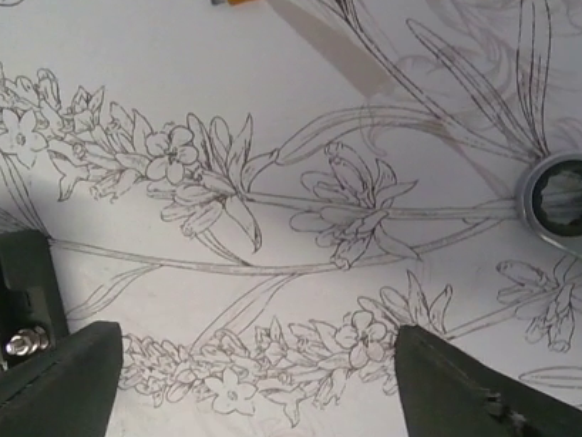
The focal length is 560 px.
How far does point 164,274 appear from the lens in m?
0.218

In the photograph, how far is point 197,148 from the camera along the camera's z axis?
0.213 m

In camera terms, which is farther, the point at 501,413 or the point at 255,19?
the point at 255,19

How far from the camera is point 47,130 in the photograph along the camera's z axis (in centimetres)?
21.8

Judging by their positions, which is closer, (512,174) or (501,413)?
(501,413)

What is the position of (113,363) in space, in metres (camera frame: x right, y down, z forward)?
(-0.045, 0.037, 0.137)

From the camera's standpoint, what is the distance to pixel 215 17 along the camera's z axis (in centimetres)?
20.9

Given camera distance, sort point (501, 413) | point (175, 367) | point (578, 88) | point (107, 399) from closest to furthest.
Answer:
1. point (501, 413)
2. point (107, 399)
3. point (578, 88)
4. point (175, 367)

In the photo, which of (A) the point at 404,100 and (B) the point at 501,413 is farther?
(A) the point at 404,100

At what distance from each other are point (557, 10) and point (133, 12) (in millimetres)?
150

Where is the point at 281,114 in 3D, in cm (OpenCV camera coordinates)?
(-0.4, -3.8, 21.0)

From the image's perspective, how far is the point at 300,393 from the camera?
0.216 metres

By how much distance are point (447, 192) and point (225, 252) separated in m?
0.085

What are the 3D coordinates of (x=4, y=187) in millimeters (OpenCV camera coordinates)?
(-115, -13, 222)

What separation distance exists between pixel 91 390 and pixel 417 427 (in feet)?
0.247

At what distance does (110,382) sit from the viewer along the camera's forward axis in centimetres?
13.4

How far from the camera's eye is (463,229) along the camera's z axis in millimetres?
207

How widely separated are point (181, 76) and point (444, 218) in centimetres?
11.1

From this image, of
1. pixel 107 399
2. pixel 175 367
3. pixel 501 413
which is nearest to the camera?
pixel 501 413

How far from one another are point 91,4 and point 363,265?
141mm

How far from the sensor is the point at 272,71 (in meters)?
0.209

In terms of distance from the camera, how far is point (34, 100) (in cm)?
21.8
